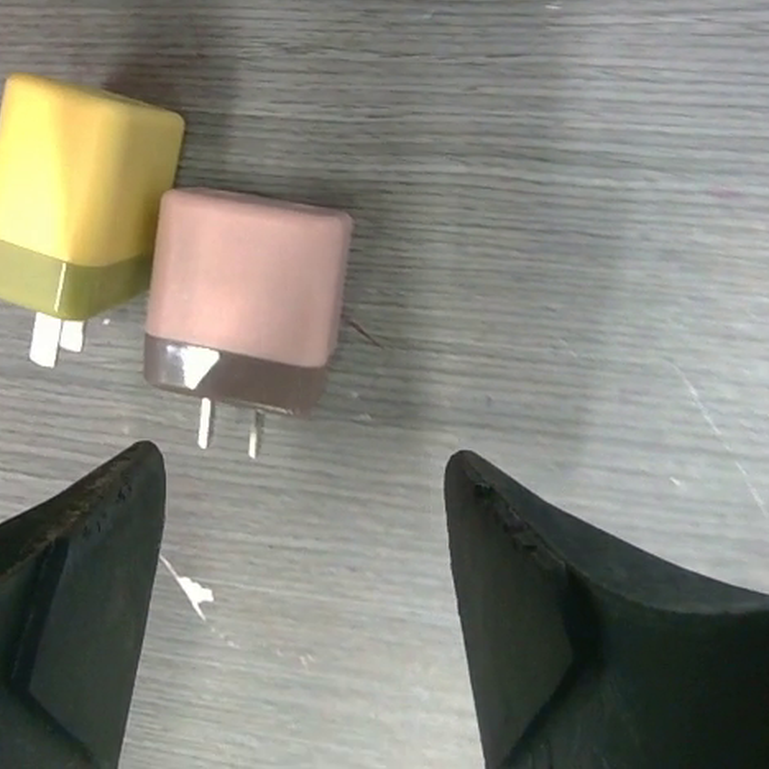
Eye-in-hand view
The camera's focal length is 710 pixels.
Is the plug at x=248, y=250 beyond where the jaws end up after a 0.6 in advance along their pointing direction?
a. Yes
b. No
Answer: a. Yes
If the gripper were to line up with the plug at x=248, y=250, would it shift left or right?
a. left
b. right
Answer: a. left
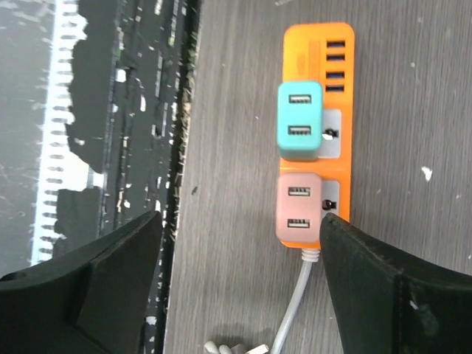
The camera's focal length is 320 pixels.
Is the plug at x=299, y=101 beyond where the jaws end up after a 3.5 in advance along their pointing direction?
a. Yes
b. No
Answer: b. No
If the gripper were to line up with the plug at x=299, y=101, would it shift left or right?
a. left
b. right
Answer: b. right
